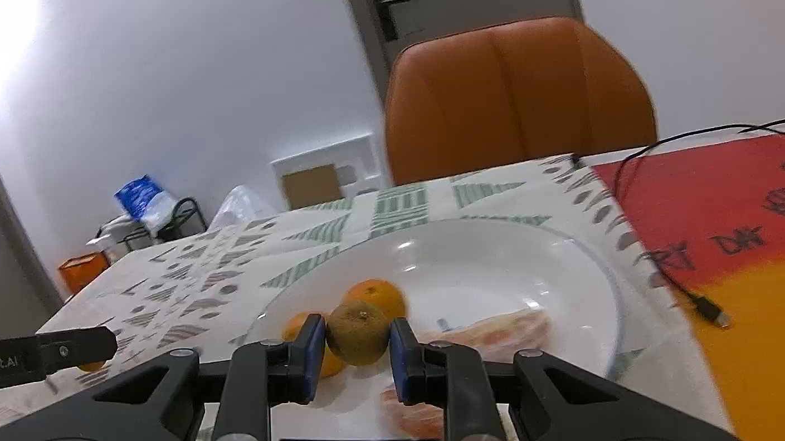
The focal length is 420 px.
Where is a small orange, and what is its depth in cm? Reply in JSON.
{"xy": [393, 295], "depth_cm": 24.5}
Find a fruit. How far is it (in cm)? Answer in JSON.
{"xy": [359, 326], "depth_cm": 12.7}
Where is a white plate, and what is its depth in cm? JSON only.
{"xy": [461, 273], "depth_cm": 27.6}
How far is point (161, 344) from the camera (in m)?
0.316
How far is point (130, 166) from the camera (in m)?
1.962
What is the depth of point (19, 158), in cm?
207.9
